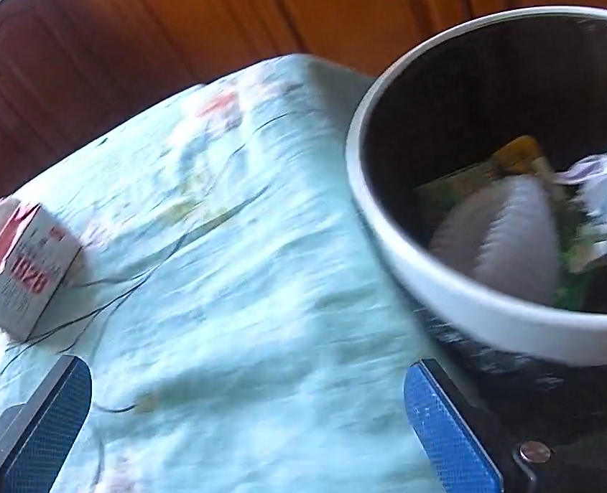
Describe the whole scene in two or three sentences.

A pale blue-green cloth with a floral pattern covers a surface in front of brown wooden panelling. A small white and red carton sits at the left, and a dark bin with a pale rim and some rubbish inside stands at the right. Two gripper fingers with blue pads reach in from the bottom edge.

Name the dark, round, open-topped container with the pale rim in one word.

Bin

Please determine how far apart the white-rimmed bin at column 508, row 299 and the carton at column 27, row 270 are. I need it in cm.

26.4 cm.

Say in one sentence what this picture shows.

A gripper's two blue-padded fingers are held over a pale blue-green floral cloth, with a small red and white carton on the left and a dark bin holding rubbish on the right.

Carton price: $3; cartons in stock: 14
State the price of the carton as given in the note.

$3

